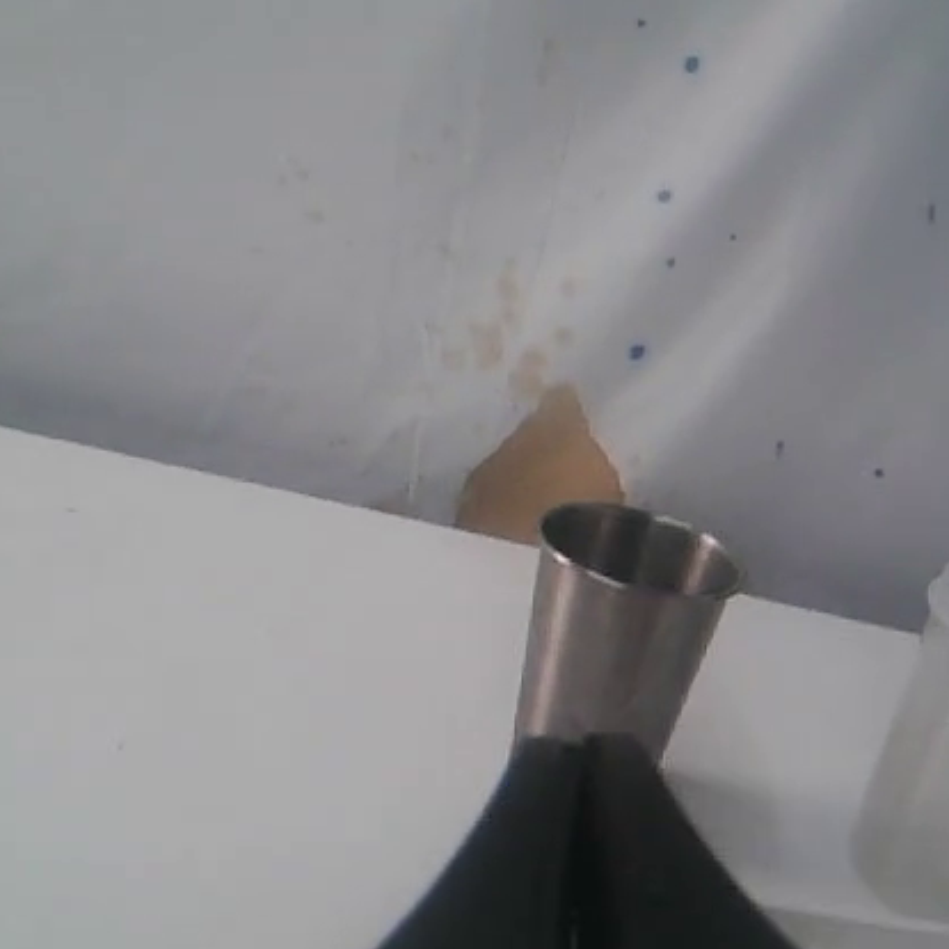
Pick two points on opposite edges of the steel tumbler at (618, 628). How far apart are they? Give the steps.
Real span ≈ 7.1 cm
Edges: (532, 617), (709, 640)
Span in pixels = √((709 - 532)² + (640 - 617)²) = 178 px
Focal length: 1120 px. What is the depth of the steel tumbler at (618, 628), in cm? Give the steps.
Distance from the camera = focal length · real span / span in pixels = 1120 · 7.1 / 178 = 44.7 cm
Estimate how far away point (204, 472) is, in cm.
81.6
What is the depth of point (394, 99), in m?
0.725
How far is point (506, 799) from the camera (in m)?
0.099
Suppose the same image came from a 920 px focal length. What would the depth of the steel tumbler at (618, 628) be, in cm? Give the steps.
Distance from the camera = focal length · real span / span in pixels = 920 · 7.1 / 178 = 36.7 cm
